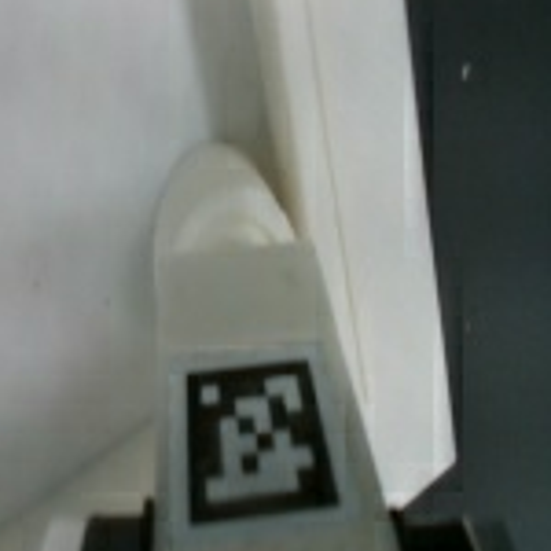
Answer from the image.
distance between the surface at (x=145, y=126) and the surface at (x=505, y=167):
104 mm
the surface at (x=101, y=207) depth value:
141 mm
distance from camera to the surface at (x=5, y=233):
136 mm
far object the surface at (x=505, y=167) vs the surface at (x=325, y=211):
the surface at (x=505, y=167)
